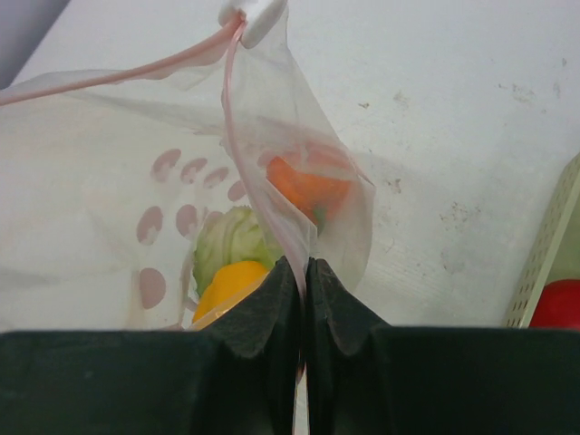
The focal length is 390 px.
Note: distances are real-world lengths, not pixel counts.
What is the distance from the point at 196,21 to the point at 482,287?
453 millimetres

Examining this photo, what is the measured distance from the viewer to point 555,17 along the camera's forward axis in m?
0.397

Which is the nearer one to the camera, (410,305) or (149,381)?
(149,381)

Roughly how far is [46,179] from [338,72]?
0.378 metres

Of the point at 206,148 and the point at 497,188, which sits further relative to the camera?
the point at 206,148

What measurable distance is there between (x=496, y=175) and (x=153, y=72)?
40.5 cm

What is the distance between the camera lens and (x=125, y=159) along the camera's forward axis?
1.542 ft

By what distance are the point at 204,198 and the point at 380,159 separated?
191mm

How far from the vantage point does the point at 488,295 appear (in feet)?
1.129

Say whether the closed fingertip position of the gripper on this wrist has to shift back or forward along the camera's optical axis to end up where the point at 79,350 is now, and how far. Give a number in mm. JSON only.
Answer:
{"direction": "back", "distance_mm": 116}

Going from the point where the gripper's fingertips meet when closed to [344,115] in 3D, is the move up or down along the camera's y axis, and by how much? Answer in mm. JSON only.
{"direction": "up", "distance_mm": 128}

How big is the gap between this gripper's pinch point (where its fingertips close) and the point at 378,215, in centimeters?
25.1

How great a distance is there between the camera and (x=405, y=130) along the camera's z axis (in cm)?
40.2

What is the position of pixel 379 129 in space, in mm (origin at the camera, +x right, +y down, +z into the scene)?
(94, -93, 408)

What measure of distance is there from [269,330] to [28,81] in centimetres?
60.2

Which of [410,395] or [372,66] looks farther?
[372,66]

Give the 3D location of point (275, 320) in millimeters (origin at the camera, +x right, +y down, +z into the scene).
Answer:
(-3, 21, 82)

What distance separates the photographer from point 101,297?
429 mm

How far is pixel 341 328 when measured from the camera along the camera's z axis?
0.079m

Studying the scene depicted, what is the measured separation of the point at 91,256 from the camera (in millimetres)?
448

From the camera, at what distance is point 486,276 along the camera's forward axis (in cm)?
34.9

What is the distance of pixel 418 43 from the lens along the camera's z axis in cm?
42.4

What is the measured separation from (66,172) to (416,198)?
1.356ft

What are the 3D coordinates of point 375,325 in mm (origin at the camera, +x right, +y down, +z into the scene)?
(18, 23, 82)

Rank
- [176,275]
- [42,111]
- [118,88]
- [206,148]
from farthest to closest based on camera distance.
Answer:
[42,111] > [118,88] > [206,148] > [176,275]

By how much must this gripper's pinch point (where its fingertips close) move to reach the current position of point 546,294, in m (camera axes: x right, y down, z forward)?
(0.185, 0.039, 0.130)

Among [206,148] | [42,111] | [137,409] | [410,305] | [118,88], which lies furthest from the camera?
[42,111]
